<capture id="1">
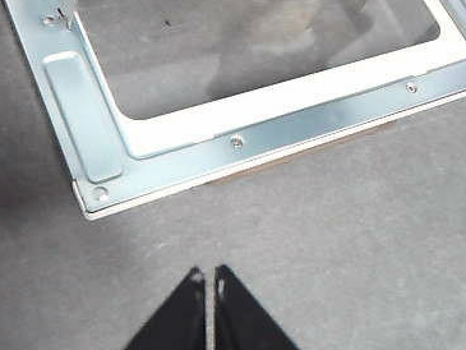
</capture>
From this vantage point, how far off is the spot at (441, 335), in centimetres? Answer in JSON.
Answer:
{"value_cm": 34.2}
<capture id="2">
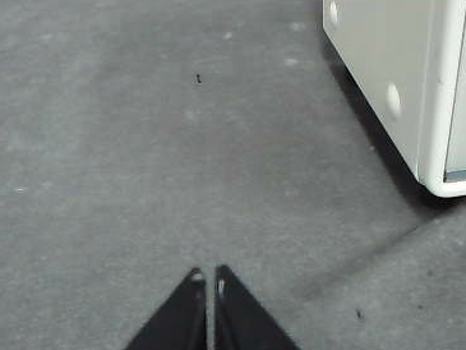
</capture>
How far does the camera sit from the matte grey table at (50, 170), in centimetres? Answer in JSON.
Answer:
{"value_cm": 37.4}
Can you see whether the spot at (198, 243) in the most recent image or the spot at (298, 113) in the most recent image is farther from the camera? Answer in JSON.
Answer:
{"value": "spot at (298, 113) in the most recent image"}
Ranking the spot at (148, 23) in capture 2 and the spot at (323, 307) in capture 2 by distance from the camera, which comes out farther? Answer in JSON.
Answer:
{"value": "spot at (148, 23) in capture 2"}
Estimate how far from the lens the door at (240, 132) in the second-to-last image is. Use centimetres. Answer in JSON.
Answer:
{"value_cm": 30.2}
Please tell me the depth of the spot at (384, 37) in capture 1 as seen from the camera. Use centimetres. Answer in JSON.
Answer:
{"value_cm": 42.0}
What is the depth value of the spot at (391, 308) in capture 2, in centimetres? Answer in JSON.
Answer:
{"value_cm": 26.3}
